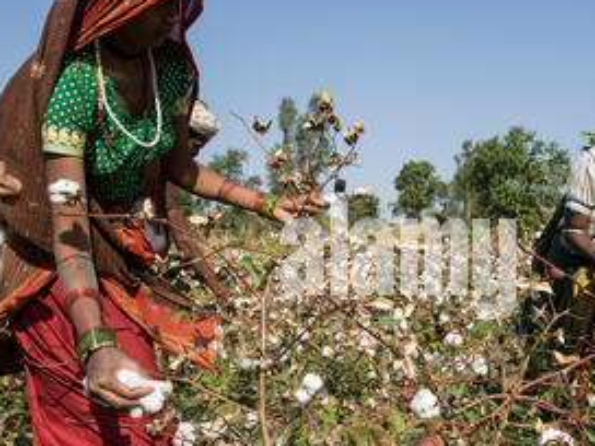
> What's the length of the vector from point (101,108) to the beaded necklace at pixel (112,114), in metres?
Approx. 0.028 metres
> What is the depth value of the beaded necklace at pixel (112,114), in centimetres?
Approx. 176.3 centimetres
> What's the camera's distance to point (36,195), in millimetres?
Approx. 1722 millimetres
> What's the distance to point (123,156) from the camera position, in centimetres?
Approx. 182.5 centimetres
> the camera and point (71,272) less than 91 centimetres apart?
Nope
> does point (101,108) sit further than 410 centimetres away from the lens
Nope
